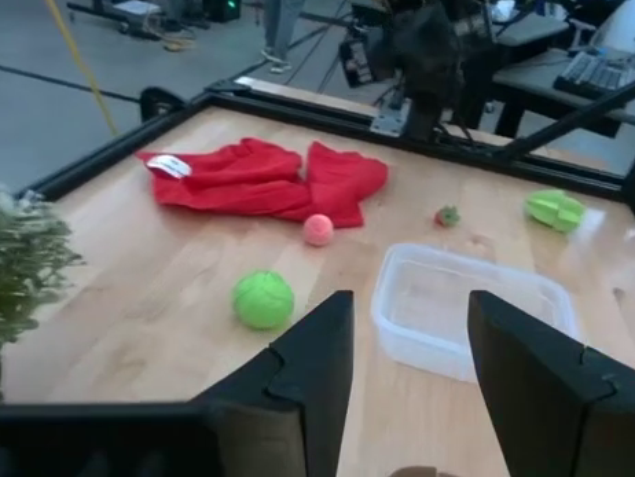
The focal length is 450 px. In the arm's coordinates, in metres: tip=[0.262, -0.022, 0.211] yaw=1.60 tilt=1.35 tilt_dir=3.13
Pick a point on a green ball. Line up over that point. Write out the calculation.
Green ball: pixel (264, 300)
Where the gripper would land: below the picture
Gap right in the picture ≈ -0.070 m
Gap up in the picture ≈ 0.199 m
Picture right, in the arm's axes = (cos(yaw), sin(yaw)) = (cos(1.60), sin(1.60)) = (-0.029, 1.000)
Picture up, in the arm's axes = (-sin(yaw), cos(yaw)) = (-1.000, -0.029)
Move = gap right · picture right + gap up · picture up = -0.070 · (-0.029, 1.000) + 0.199 · (-1.000, -0.029) = (-0.197, -0.076) m
Goal = tip + move = (0.262, -0.022) + (-0.197, -0.076) = (0.065, -0.098) m
Distance to move = √((-0.197)² + (-0.076)²) = 0.211 m
Lined up already (within 0.02 m)? 0.211 ≥ 0.02, so no
